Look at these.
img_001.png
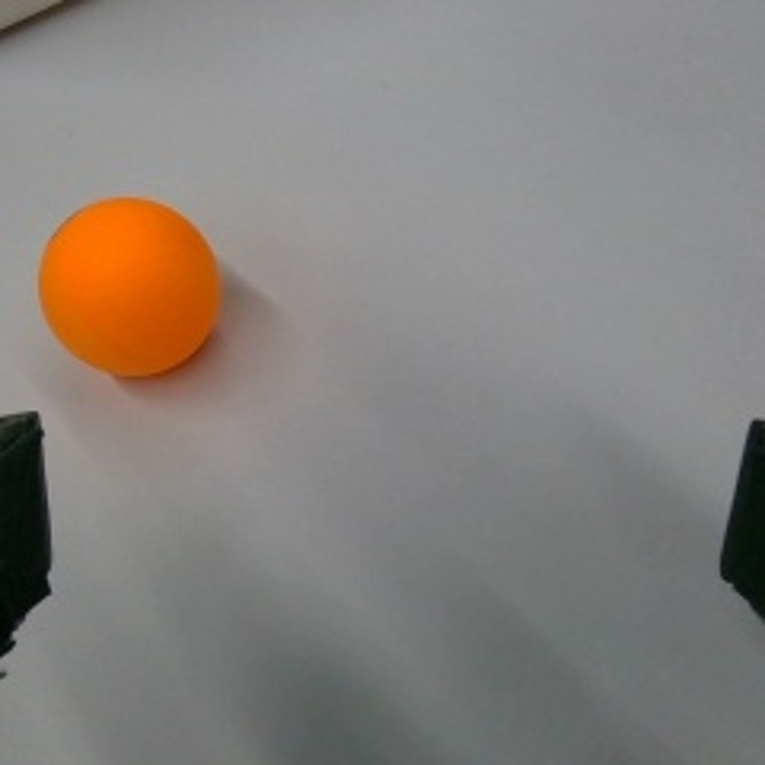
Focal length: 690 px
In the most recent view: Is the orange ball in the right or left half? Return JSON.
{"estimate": "left"}
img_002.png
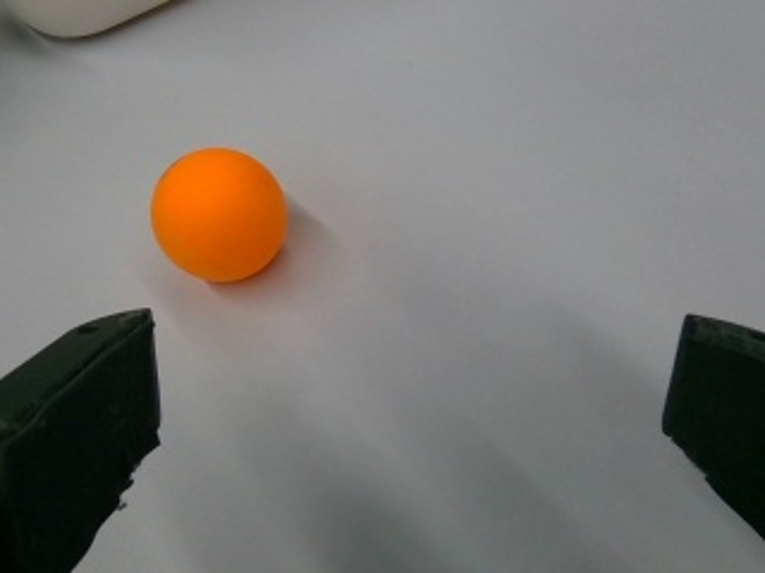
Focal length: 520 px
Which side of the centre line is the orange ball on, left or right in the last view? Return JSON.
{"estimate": "left"}
